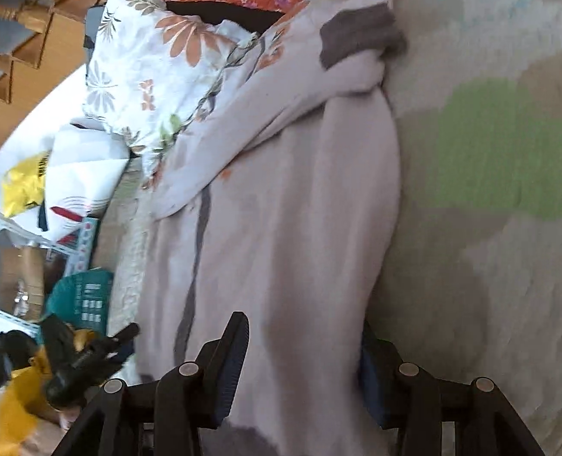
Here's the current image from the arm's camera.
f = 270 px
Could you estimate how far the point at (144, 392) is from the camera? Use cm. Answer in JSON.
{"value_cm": 6.5}

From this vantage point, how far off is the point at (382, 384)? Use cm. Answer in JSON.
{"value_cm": 6.7}

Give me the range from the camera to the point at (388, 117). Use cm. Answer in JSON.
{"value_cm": 13.6}

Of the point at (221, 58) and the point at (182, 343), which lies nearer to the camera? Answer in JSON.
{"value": "point at (182, 343)"}

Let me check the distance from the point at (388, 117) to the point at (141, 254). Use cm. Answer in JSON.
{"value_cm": 50.9}

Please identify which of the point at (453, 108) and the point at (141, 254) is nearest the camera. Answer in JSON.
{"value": "point at (453, 108)"}

